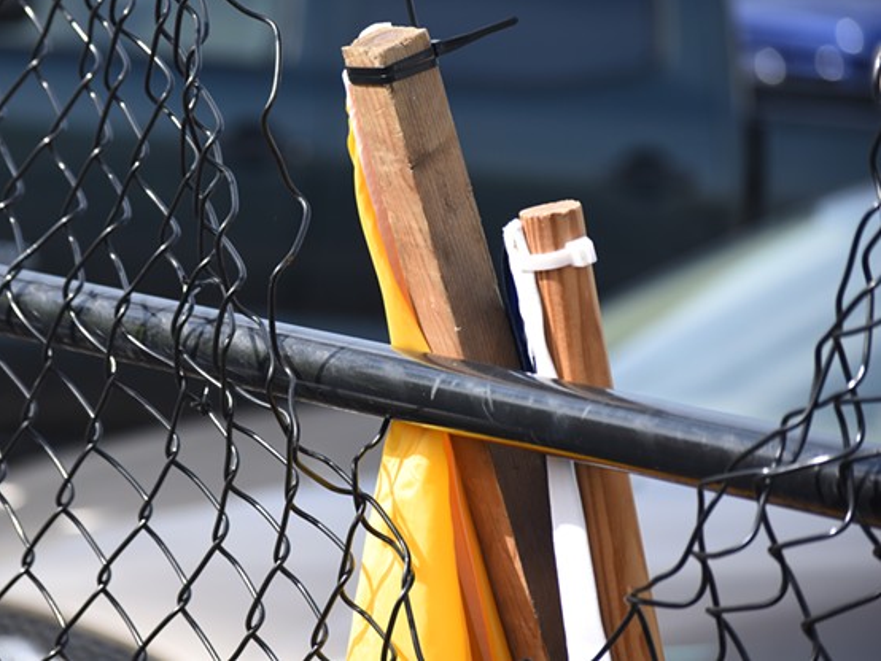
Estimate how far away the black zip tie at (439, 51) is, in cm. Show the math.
Opposite edges: (346, 77), (517, 24)
True span ~ 10.7 cm
Apparent span = sqrt((517 - 346)**2 + (77 - 24)**2) = 179 px
Focal length ~ 6120 px
Depth = focal length * true span / apparent span = 6120 * 10.7 / 179 = 365.8 cm
